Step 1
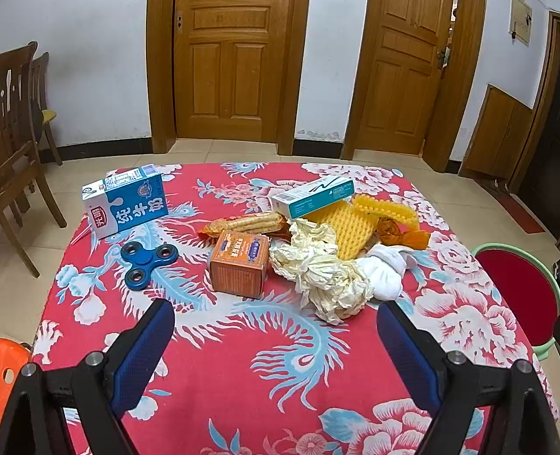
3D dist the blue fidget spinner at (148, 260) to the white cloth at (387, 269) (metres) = 0.255
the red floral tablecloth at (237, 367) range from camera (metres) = 0.201
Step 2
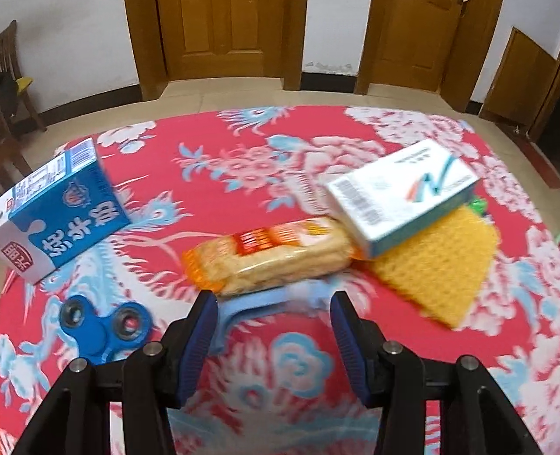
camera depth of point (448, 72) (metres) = 1.576
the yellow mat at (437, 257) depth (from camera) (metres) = 0.144
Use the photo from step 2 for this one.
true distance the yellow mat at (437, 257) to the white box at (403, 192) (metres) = 0.048
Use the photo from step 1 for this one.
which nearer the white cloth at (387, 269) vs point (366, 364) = point (366, 364)
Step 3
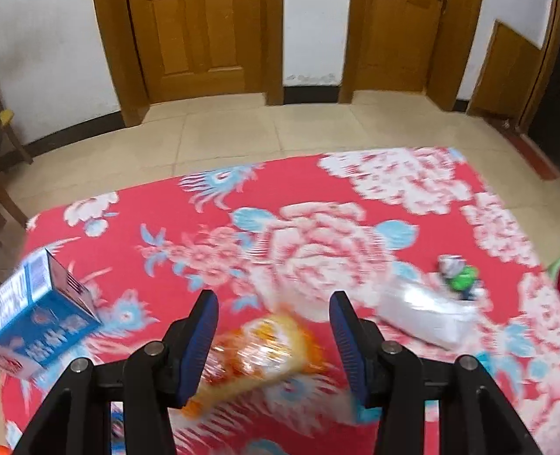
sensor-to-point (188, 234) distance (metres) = 0.220
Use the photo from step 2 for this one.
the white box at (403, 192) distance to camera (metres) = 0.136
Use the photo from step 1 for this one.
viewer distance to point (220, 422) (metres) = 0.161
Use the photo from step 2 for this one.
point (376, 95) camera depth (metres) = 1.548
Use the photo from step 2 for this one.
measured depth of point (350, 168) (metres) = 0.229
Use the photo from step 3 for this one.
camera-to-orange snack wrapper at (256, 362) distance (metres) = 0.137
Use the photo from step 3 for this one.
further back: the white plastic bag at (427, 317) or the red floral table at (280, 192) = red floral table
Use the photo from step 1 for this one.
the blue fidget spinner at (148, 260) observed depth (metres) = 0.267
